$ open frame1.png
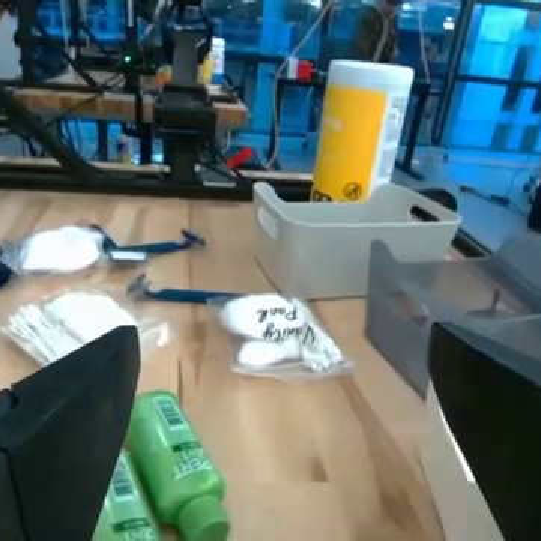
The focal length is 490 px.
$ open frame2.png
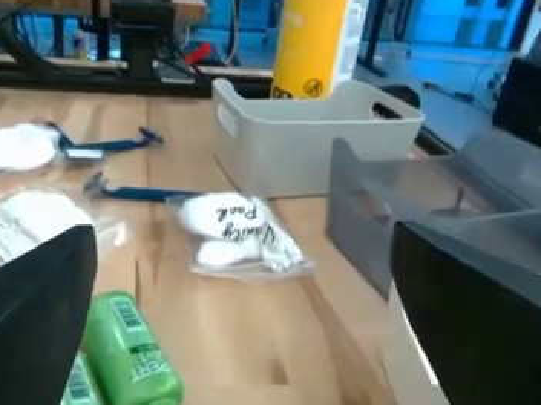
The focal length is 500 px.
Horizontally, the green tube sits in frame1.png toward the left.
